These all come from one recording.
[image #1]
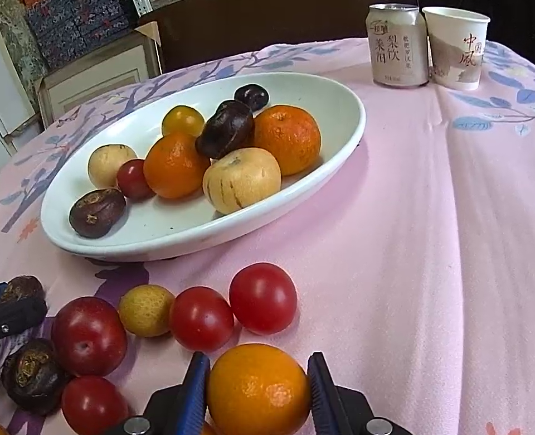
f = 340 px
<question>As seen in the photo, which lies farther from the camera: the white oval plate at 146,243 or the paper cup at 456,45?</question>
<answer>The paper cup</answer>
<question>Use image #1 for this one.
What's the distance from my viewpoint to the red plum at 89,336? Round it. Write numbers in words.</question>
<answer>Thirteen centimetres</answer>
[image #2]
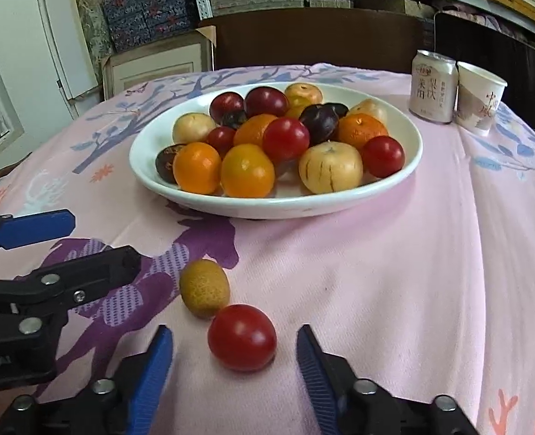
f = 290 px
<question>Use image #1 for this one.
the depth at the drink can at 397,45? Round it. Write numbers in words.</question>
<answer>Thirty centimetres</answer>
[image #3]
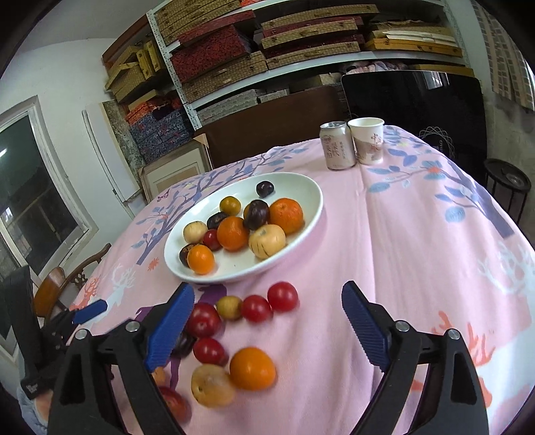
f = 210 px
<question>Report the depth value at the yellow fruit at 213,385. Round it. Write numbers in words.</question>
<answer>Twelve centimetres</answer>
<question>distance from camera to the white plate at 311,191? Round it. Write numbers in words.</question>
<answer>Thirty-one centimetres</answer>
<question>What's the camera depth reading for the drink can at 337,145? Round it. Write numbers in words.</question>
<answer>Thirty-five centimetres</answer>
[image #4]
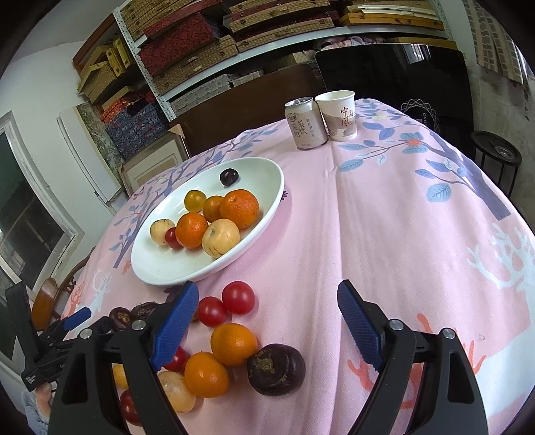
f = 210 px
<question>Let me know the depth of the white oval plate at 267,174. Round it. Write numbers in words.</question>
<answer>Thirty centimetres</answer>
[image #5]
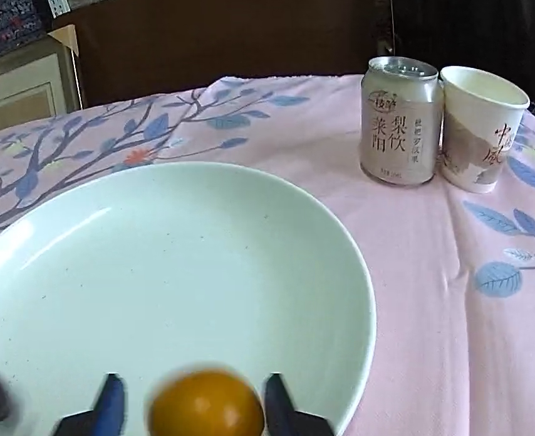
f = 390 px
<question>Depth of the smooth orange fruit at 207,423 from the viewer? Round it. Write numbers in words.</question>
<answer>Ten centimetres</answer>
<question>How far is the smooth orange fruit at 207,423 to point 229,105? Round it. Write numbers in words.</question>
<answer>Thirty-nine centimetres</answer>
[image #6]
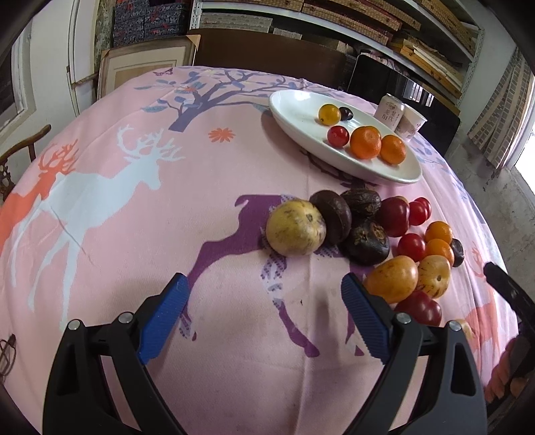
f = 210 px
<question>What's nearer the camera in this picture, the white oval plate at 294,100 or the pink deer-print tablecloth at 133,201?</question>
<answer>The pink deer-print tablecloth</answer>
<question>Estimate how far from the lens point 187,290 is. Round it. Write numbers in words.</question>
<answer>Eleven centimetres</answer>
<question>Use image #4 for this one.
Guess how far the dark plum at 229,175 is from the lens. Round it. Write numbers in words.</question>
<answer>Thirty-four centimetres</answer>
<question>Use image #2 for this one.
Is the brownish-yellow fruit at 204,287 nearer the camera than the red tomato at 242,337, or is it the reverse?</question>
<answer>The red tomato</answer>
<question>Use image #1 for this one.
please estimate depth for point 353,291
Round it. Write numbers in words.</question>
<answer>Fifteen centimetres</answer>
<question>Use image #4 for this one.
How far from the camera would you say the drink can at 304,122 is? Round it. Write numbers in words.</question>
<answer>Thirty-two centimetres</answer>
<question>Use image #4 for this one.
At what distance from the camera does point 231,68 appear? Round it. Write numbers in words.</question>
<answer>Ninety-four centimetres</answer>
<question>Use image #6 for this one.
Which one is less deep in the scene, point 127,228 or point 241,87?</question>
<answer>Point 127,228</answer>
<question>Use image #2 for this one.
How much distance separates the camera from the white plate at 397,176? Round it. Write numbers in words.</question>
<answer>Sixteen centimetres</answer>
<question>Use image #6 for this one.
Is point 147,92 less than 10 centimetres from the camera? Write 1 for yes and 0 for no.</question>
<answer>0</answer>
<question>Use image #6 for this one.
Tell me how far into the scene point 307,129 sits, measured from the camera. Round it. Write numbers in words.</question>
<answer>Twenty-seven centimetres</answer>
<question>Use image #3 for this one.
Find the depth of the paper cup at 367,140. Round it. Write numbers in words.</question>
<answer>Thirty-two centimetres</answer>
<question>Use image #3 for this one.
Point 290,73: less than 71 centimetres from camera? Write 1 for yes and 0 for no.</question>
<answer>0</answer>
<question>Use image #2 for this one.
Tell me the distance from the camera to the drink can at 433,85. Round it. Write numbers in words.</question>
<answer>Twenty-nine centimetres</answer>
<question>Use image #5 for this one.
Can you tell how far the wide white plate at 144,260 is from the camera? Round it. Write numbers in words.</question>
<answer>Twenty-four centimetres</answer>
